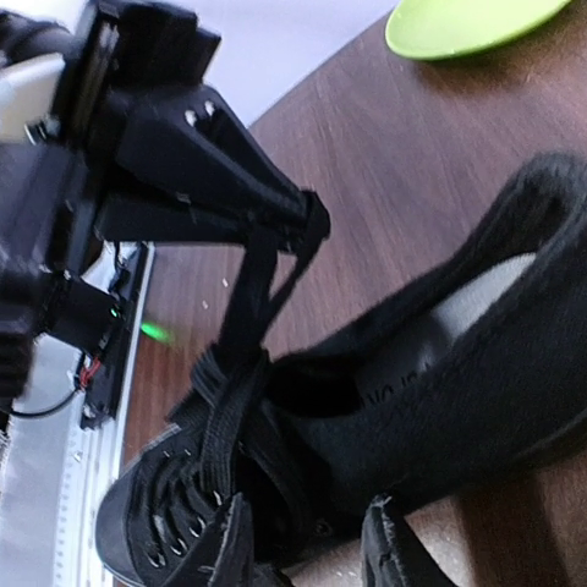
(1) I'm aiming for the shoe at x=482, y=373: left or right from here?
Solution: right
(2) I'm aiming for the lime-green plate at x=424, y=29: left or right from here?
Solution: right
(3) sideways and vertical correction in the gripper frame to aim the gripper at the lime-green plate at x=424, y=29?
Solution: right: 8.4 cm, up: 15.6 cm
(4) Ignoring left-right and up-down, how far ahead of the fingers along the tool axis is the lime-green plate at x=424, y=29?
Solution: 22.7 cm
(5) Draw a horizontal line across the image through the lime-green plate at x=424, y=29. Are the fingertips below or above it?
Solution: below
